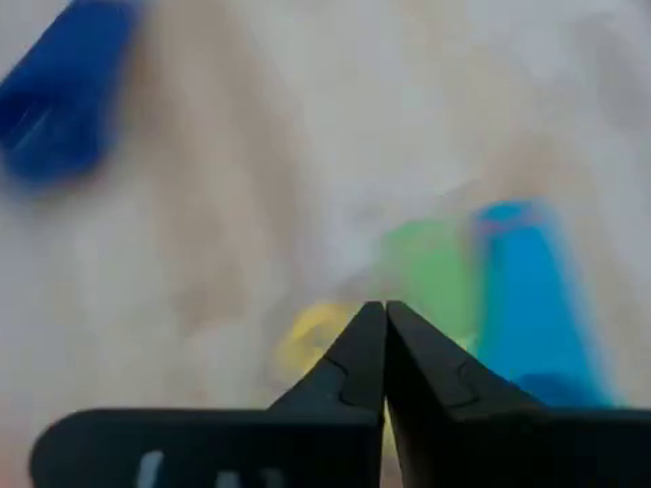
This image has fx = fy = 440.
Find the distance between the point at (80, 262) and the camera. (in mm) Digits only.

205

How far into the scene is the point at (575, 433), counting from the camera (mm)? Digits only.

33

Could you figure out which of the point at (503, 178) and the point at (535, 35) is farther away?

point at (535, 35)

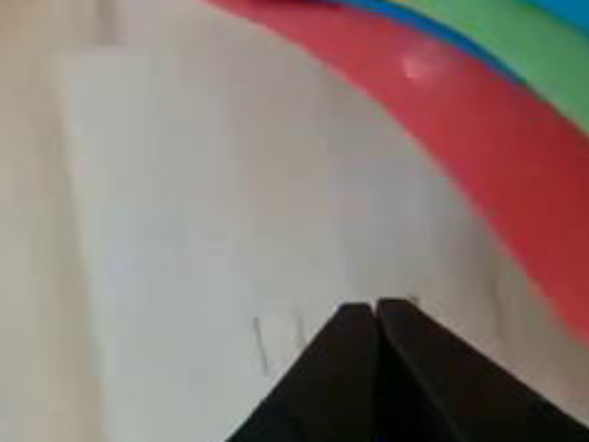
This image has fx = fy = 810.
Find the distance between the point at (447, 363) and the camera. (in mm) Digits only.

84

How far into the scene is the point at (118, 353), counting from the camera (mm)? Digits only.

194

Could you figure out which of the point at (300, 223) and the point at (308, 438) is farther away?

point at (300, 223)

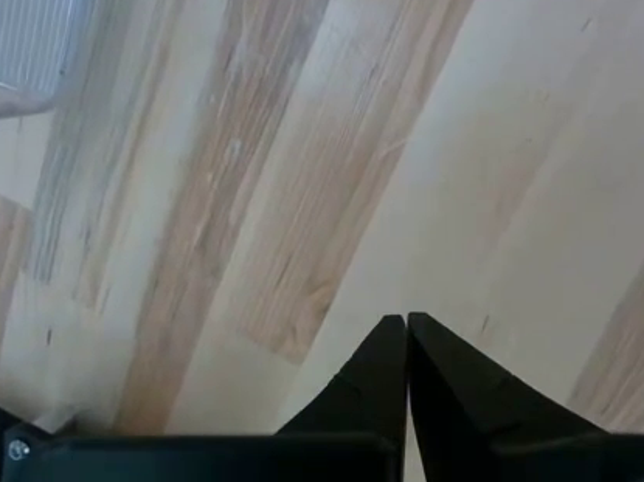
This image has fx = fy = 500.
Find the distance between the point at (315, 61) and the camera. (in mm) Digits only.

173

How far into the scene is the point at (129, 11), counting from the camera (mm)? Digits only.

187

